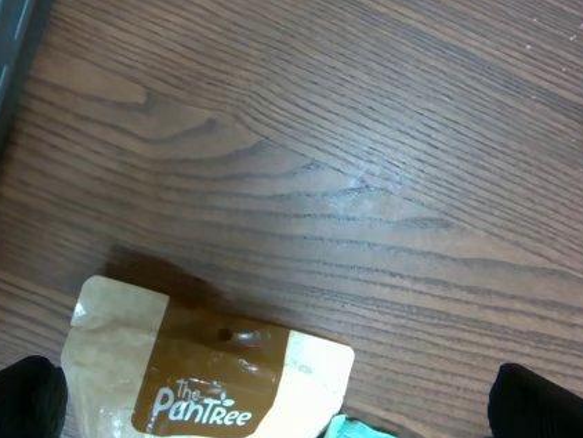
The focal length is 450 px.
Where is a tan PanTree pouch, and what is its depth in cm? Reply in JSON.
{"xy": [207, 388], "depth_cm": 22.6}
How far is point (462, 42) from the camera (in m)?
0.25
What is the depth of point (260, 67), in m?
0.24
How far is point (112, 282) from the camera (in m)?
0.23
